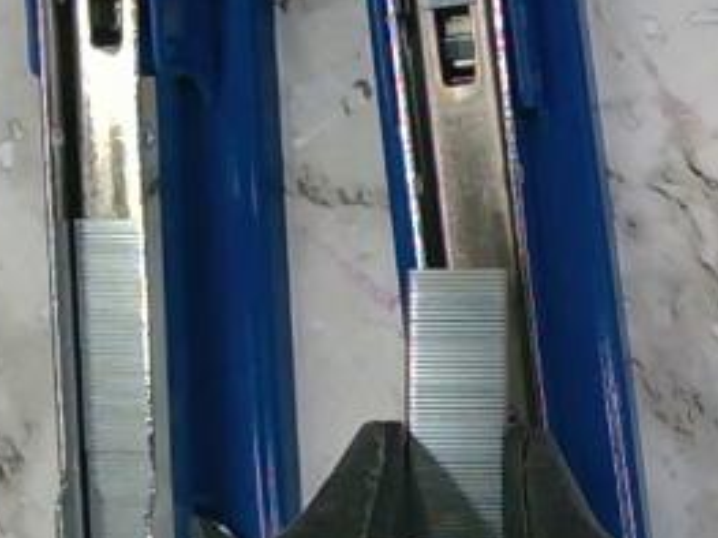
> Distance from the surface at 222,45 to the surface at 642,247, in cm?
7.4 cm
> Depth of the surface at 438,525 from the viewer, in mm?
138 mm
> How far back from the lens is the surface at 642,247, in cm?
18.6 cm
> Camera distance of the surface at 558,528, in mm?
103 mm
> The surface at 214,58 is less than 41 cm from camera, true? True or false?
true
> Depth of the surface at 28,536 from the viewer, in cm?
22.5 cm
